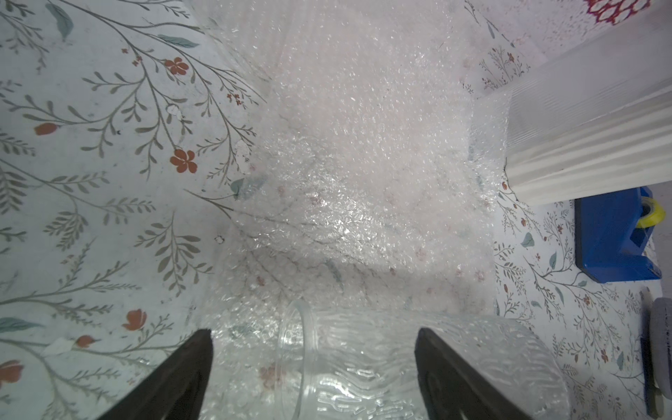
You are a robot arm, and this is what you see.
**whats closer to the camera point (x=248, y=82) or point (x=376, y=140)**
point (x=248, y=82)

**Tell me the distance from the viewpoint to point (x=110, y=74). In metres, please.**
approximately 0.168 meters

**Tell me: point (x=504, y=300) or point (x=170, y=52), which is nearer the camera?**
point (x=170, y=52)

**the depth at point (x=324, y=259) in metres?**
approximately 0.199 meters

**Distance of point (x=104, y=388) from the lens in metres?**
approximately 0.134 meters

